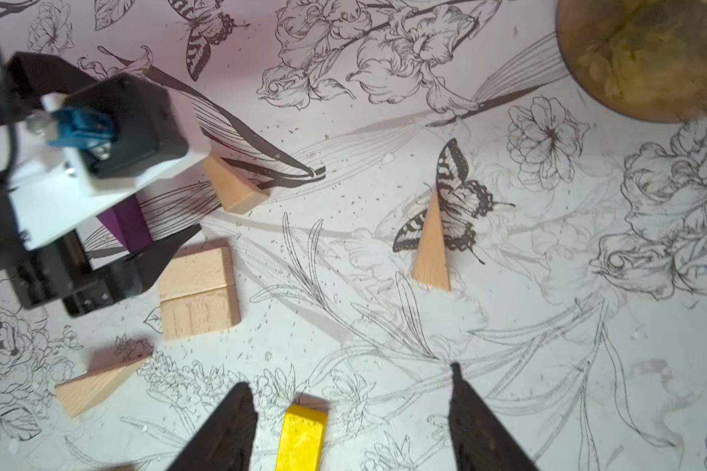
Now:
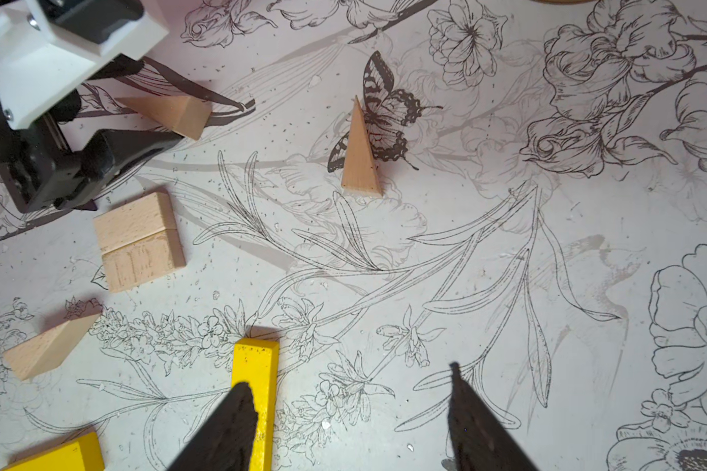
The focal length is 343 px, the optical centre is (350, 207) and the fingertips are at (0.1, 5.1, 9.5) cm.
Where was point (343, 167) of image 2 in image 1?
[413, 250]
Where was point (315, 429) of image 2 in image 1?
out of view
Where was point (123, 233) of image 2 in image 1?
[184, 283]
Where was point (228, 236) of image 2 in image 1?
[286, 299]
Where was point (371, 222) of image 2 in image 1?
[432, 309]
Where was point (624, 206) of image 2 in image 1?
[691, 334]
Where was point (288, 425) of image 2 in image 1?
out of view
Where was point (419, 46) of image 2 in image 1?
[497, 140]
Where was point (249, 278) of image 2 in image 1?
[303, 344]
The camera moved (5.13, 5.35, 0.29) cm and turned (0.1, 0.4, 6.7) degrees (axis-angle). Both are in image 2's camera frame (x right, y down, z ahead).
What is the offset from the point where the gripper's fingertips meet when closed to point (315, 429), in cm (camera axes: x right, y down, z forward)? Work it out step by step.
Same point in image 1: out of view, so can't triangulate
Depth ≈ 24.8 cm
Right of the camera ≈ -2.5 cm
Down from the camera ≈ 15.0 cm
Offset = (right, down, depth) − fingertips = (-2.5, 15.0, 24.8) − (0.1, 5.1, 9.5) = (-2.6, 9.9, 15.3) cm
If I closed now, would that point be between the fingertips? no
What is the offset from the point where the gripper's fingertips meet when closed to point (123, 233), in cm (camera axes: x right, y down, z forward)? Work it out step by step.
Same point in image 1: (184, 283)
Lens distortion: small
With the camera's turn undone = (184, 283) rotated by (-0.1, -0.4, -6.7) degrees = (191, 303)
Disparity in y = 303 − 233 = 70 px
Pixels from centre = 303 − 207 = 96 px
Depth = (focal length × move down − pixels from centre × move ahead) ÷ disparity = (343 × 5.35 − 96 × 0.29) ÷ 70 = (1835.05 − 27.84) ÷ 70 = 1807.21 ÷ 70 = 25.8 cm
Right of the camera ≈ -17.1 cm
Down from the camera ≈ 1.8 cm
Offset = (right, down, depth) − fingertips = (-17.1, 1.8, 25.8) − (0.1, 5.1, 9.5) = (-17.2, -3.3, 16.3) cm
If I closed now, would that point be between the fingertips? no
